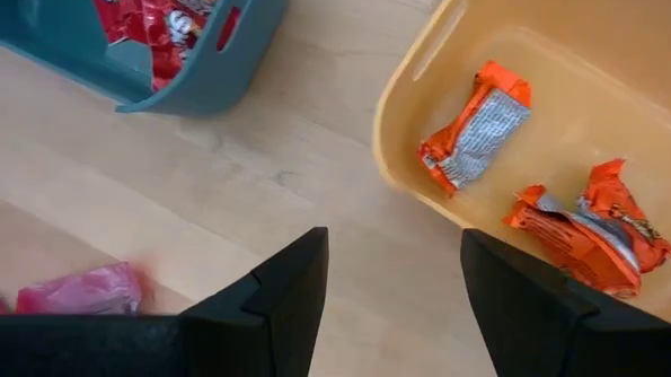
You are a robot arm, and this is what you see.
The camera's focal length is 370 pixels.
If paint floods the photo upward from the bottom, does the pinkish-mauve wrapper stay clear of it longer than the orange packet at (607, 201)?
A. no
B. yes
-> A
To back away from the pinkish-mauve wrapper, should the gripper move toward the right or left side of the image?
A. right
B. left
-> A
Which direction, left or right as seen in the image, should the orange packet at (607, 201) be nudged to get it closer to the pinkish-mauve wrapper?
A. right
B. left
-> B
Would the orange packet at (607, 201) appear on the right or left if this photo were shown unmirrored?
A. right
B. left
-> A
